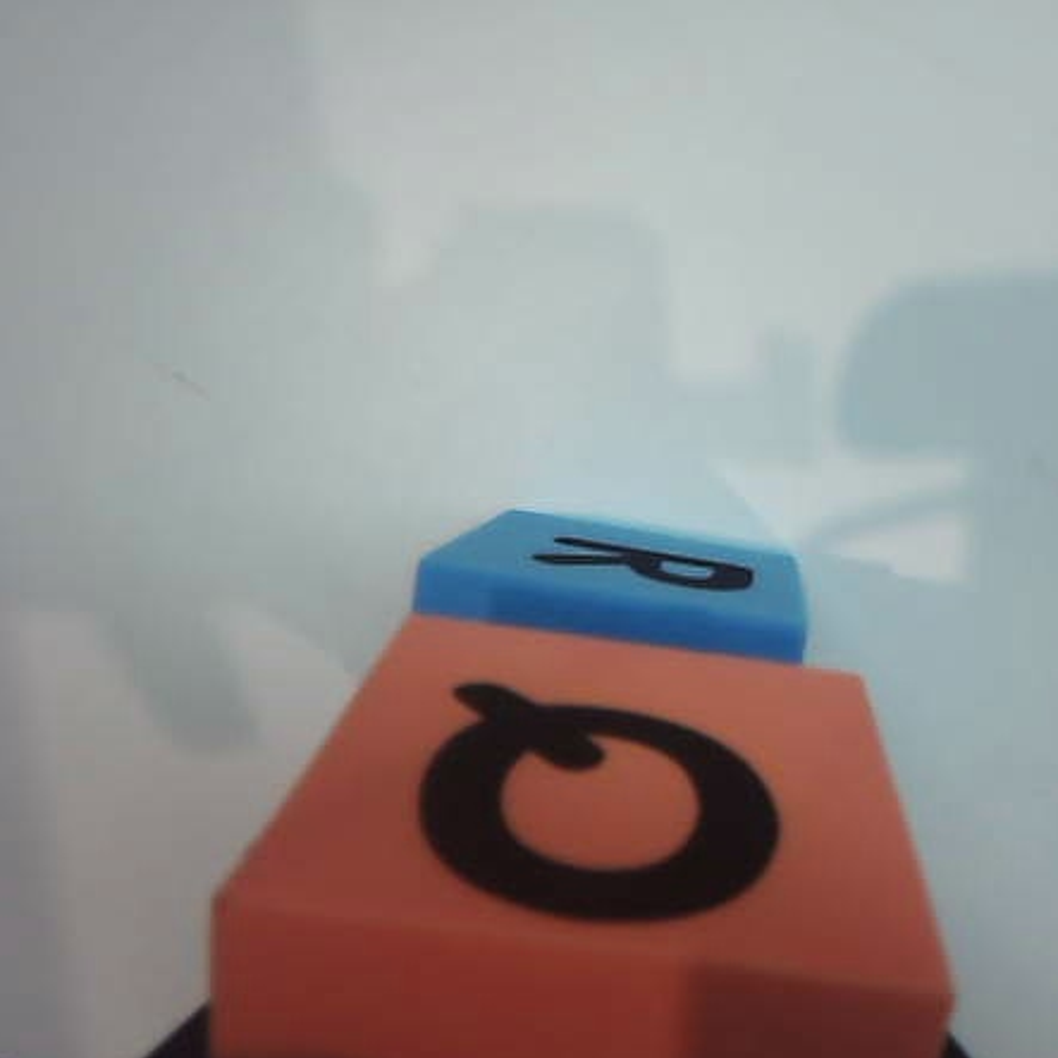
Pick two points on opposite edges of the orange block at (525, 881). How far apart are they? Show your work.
Physical span ≈ 5.0 cm
Endpoints: (230, 881), (923, 881)
Span in the image = 923 - 230 = 693 px
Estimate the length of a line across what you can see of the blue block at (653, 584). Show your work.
Physical span ≈ 5.0 cm
Endpoints: (428, 555), (806, 605)
Span in the image = sqrt((806 - 428)^2 + (605 - 555)^2) = 381 px
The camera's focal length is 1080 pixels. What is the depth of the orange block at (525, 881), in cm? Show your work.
Distance = focal length * physical span / span in the image = 1080 * 5.0 / 693 = 7.8 cm
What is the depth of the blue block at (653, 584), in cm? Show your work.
Distance = focal length * physical span / span in the image = 1080 * 5.0 / 381 = 14.2 cm
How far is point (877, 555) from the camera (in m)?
0.179
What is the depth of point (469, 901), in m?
0.075
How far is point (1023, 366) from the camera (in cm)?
17.1
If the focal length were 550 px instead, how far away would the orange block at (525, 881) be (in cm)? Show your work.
Distance = focal length * physical span / span in the image = 550 * 5.0 / 693 = 4.0 cm
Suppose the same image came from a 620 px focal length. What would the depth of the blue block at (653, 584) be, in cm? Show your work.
Distance = focal length * physical span / span in the image = 620 * 5.0 / 381 = 8.1 cm
